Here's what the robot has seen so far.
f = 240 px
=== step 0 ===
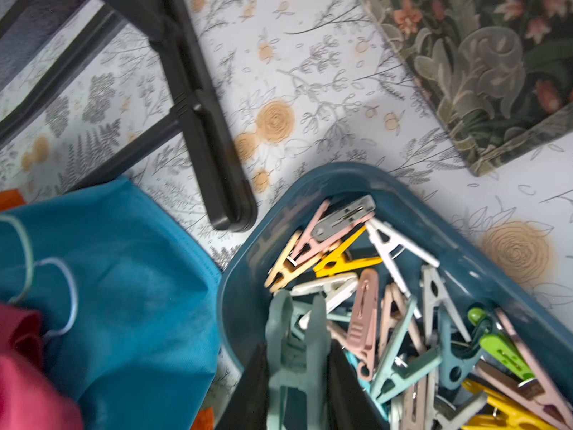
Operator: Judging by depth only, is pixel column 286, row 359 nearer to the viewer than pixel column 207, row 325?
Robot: yes
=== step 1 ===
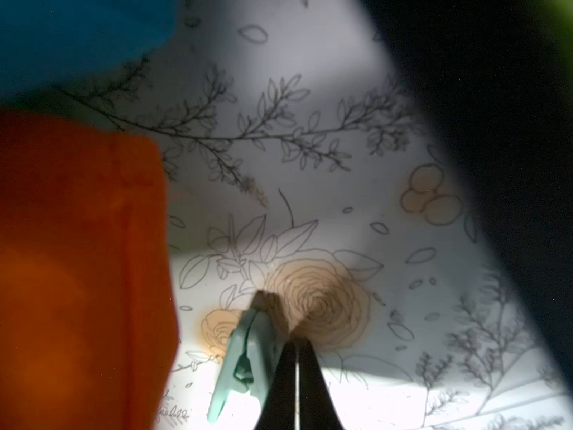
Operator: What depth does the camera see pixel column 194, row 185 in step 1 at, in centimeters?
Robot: 8.4
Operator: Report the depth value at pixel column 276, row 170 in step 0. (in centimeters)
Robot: 23.7
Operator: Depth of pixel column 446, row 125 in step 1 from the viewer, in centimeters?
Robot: 6.0
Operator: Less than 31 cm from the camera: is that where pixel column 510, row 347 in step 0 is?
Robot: yes
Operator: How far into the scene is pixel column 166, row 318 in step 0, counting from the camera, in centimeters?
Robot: 22.7
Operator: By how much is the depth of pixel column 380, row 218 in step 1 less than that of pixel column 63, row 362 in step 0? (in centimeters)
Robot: 11.4
